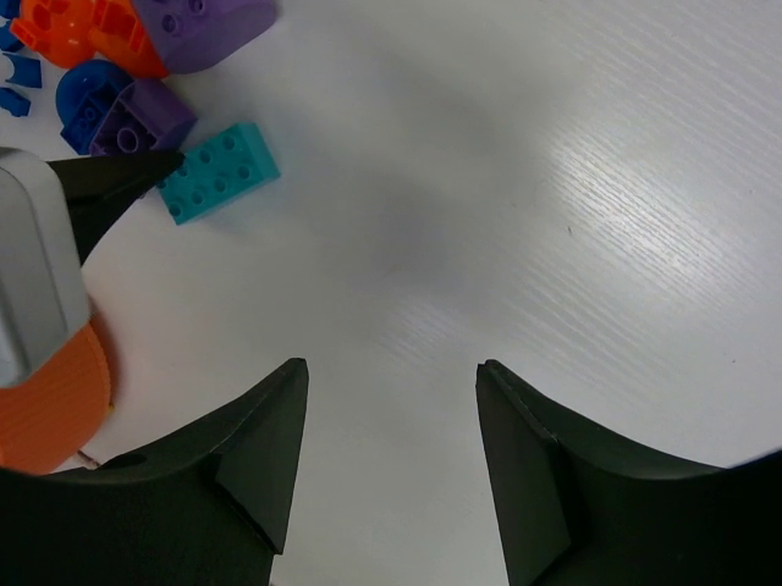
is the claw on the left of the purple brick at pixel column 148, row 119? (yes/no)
No
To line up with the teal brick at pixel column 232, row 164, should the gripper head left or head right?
Left
